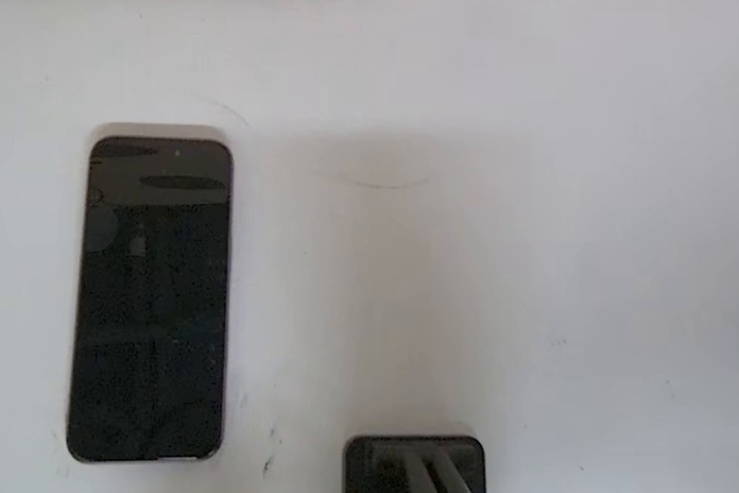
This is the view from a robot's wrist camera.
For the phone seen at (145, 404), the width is 71 mm.
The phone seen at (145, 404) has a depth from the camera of 332 mm.
